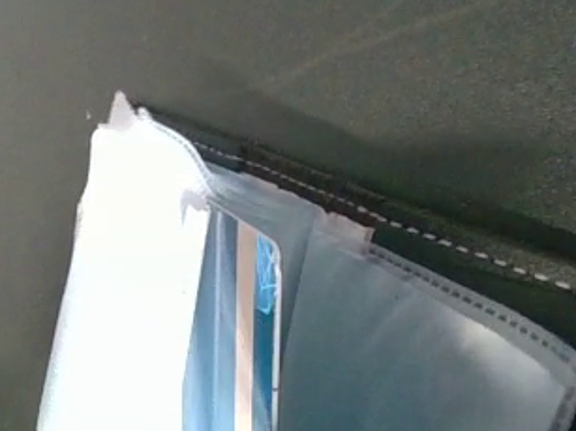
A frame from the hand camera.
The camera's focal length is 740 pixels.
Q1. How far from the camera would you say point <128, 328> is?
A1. Approx. 0.155 m.

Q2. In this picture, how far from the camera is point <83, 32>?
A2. Approx. 0.213 m.

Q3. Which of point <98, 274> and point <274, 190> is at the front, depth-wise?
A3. Point <274, 190>.

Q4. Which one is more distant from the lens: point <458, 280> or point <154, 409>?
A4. Point <154, 409>.

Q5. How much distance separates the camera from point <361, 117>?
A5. Approx. 0.130 m.

